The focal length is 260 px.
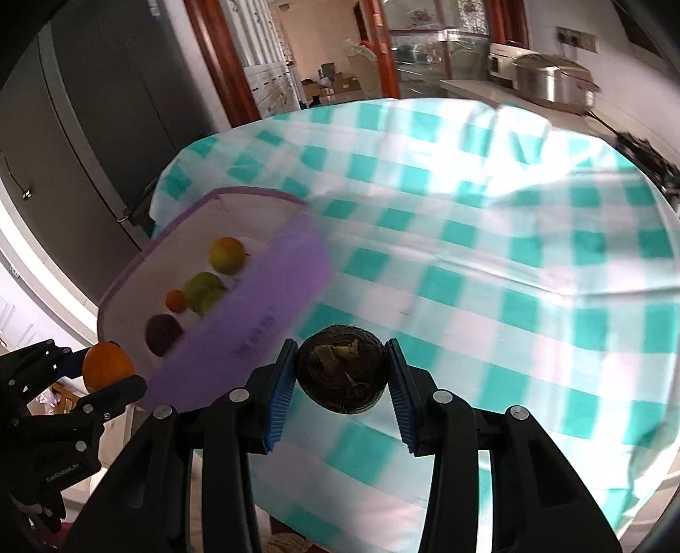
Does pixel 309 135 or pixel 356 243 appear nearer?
pixel 356 243

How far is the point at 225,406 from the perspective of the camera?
69 mm

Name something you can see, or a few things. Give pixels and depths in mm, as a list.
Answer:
- dark round fruit (342,374): 101 mm

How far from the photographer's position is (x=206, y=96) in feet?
2.86

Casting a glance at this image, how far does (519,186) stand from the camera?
0.37 metres

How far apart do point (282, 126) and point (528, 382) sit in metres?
0.66

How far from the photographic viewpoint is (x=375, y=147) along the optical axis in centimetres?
47.1

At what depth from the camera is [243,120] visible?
1.05 metres

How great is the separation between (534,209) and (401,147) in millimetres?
272

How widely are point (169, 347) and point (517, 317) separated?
470mm

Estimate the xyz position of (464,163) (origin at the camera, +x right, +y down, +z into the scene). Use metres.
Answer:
(0.229, -0.220, 0.413)

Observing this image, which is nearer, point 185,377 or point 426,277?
point 185,377

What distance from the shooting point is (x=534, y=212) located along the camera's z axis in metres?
0.33

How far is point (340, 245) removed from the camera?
415 mm

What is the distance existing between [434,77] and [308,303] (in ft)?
6.03

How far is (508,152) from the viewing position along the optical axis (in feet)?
1.16

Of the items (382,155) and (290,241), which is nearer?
(290,241)

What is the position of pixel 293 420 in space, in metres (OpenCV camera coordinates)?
(-0.052, 0.149, 0.252)
